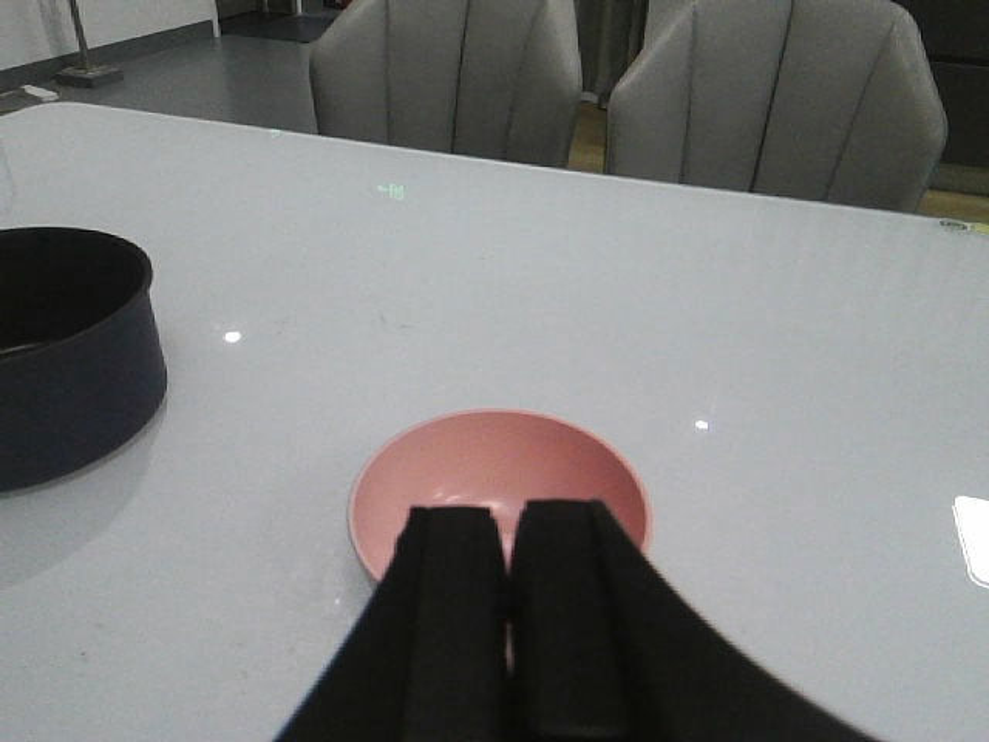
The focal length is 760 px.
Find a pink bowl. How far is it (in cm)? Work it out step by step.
Location: (496, 459)
Edges: (352, 503), (631, 470)
Span in pixels = √((631 - 352)² + (503 - 470)²) = 281 px
Actual span ≈ 13.6 cm
Depth = focal length × actual span / span in pixels = 760 × 13.6 / 281 = 36.8 cm
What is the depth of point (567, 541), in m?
0.11
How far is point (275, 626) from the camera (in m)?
0.35
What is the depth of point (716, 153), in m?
1.25
